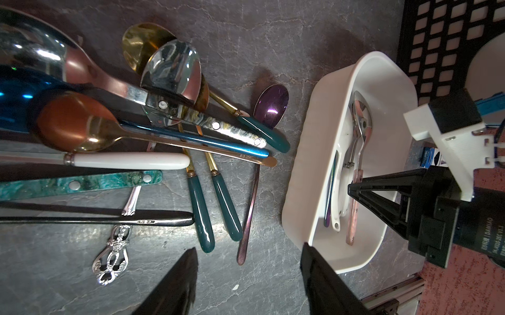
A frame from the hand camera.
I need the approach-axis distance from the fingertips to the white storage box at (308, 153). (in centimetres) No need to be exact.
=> Looks like 13cm.
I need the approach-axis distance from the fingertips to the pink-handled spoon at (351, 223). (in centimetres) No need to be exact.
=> Looks like 15cm.
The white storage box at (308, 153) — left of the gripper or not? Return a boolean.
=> false
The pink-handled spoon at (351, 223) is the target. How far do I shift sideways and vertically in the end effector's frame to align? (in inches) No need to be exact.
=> Move 6in to the right and 5in down.
